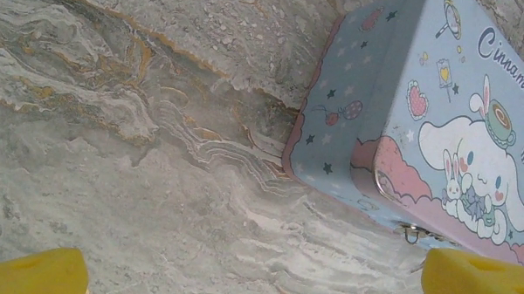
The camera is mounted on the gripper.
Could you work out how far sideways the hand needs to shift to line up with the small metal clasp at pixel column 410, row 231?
Right 0.100 meters.
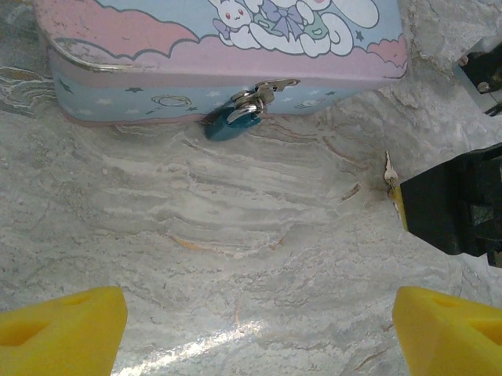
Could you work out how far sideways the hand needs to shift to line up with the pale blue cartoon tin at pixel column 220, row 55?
Left 0.013 meters.
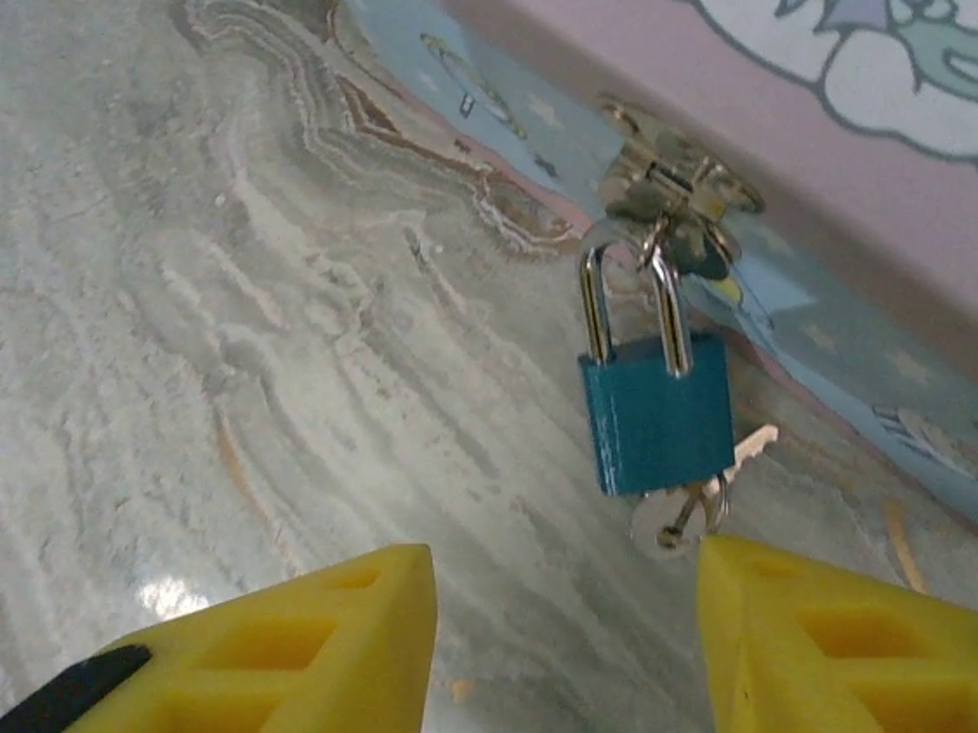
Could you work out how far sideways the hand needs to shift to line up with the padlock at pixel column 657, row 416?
Right 0.015 meters.
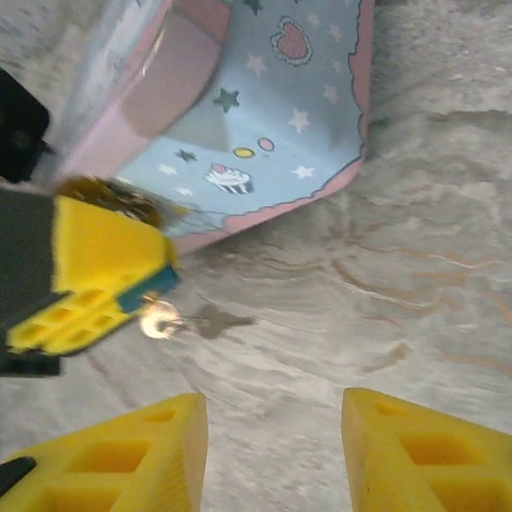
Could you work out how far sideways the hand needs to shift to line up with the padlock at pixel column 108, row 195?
Left 0.066 meters.
